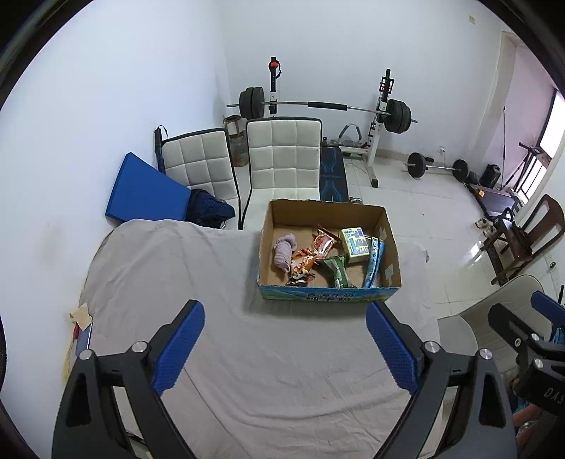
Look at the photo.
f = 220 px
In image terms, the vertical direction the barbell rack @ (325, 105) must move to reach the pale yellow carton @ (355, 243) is down.
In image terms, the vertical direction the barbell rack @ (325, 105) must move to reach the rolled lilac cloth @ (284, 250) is down.
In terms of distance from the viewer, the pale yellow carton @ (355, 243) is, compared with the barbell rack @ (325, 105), closer.
